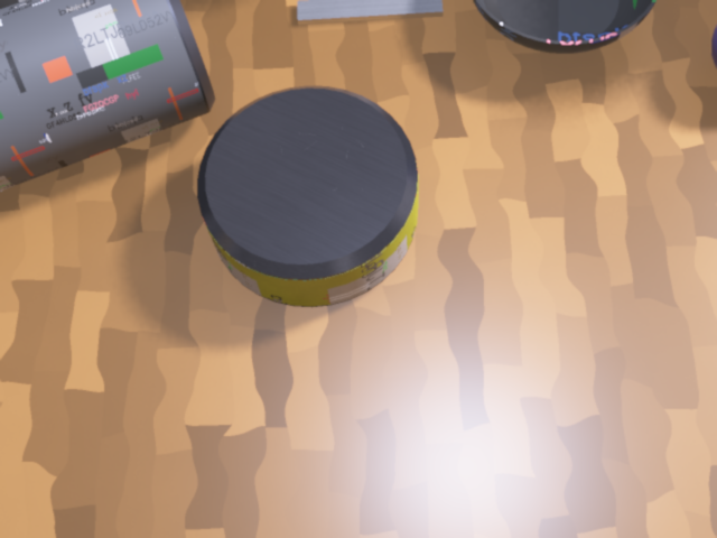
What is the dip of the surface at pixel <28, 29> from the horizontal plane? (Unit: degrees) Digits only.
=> 0
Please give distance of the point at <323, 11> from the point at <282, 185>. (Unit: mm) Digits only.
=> 112
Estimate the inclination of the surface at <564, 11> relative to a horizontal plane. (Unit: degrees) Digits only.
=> 0
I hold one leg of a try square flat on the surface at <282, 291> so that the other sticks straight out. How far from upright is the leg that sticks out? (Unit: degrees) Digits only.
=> 90
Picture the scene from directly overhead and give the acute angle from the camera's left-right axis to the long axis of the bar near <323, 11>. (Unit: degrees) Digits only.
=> 2
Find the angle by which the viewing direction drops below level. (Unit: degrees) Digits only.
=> 65
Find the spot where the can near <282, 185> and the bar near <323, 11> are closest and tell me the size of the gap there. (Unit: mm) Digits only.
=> 55
